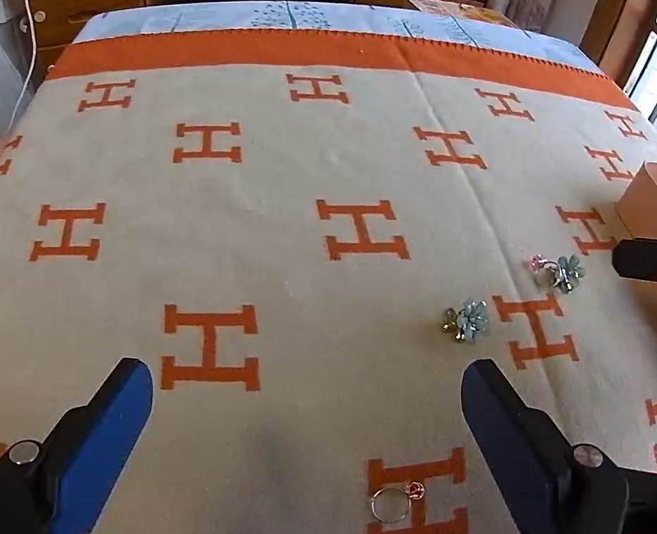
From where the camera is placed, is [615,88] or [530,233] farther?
[615,88]

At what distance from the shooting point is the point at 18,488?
0.186 ft

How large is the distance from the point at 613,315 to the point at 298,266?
7.93 inches

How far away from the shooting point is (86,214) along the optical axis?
23.0 centimetres

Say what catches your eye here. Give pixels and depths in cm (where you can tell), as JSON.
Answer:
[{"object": "beige blanket", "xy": [275, 208], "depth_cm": 24.9}, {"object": "thin ring", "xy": [391, 504]}]

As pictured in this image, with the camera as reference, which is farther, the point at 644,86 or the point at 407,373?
the point at 644,86

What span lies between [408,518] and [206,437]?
0.307 ft

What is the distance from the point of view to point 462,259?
9.59 inches

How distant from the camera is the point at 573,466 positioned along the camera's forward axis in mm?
70

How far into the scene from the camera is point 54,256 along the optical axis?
8.29 inches

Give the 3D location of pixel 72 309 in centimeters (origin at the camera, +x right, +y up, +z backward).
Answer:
(-13.1, -2.3, -19.5)

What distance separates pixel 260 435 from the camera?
6.90 inches

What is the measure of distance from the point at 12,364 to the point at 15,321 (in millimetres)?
25

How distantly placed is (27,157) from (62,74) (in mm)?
123

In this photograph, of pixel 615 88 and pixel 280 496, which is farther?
pixel 615 88

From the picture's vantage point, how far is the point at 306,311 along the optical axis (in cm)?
21.3

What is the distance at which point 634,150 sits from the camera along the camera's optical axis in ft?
1.161

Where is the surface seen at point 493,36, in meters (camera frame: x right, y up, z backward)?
(0.211, 0.282, -0.456)
